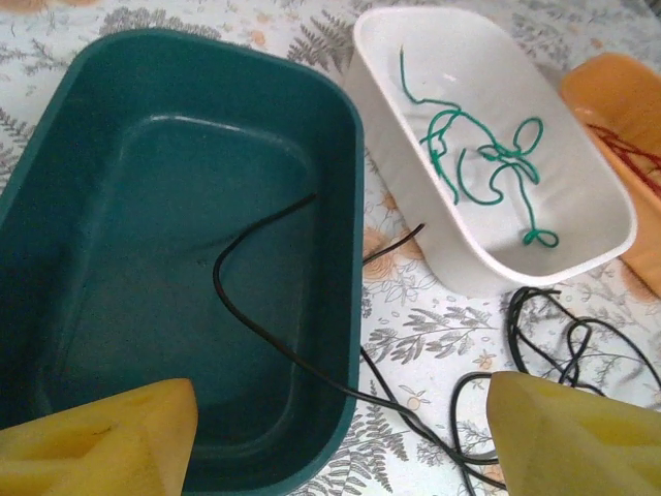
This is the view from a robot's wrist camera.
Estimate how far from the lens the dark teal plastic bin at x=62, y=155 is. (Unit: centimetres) 20.3 centimetres or so.
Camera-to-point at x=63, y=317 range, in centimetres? Roughly 21.1 centimetres.
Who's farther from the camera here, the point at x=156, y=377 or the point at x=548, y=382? It's the point at x=156, y=377.
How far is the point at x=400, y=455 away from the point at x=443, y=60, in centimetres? 33.7 centimetres
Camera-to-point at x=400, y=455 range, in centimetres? Estimated at 23.5 centimetres.
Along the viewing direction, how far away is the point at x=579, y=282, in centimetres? It's 33.6 centimetres away.
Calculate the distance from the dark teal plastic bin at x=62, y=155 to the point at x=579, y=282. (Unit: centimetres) My estimate is 37.8 centimetres.
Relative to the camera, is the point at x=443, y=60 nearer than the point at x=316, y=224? no
